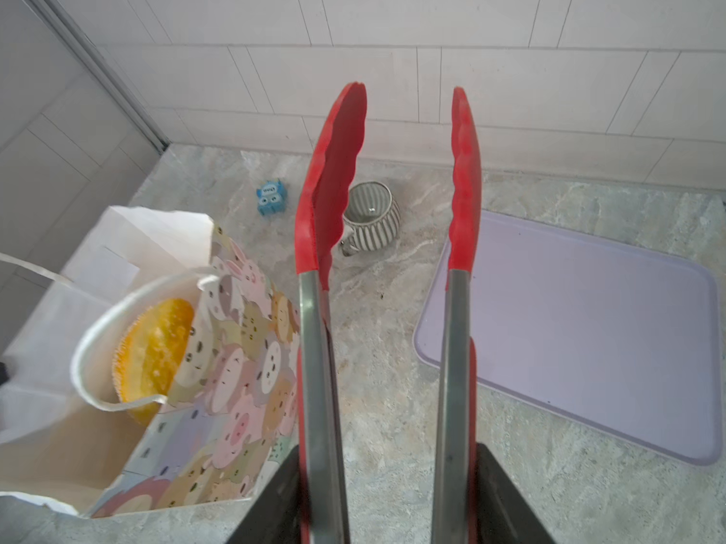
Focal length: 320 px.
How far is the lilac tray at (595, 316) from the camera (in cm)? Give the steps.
Real span: about 26.8 cm
Opposite edges: (579, 421), (623, 244)
Span in pixels = sqrt((623 - 579)^2 + (421 - 244)^2) = 182 px
Depth = focal length * real span / span in pixels = 320 * 26.8 / 182 = 47.1 cm
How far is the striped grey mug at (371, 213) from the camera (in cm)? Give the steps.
Real span: about 10.7 cm
Opposite edges: (367, 250), (375, 181)
Span in pixels = sqrt((375 - 367)^2 + (250 - 181)^2) = 69 px
Depth = focal length * real span / span in pixels = 320 * 10.7 / 69 = 49.6 cm
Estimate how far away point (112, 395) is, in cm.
30.6
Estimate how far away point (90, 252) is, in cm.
28.5
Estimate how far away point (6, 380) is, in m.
0.231
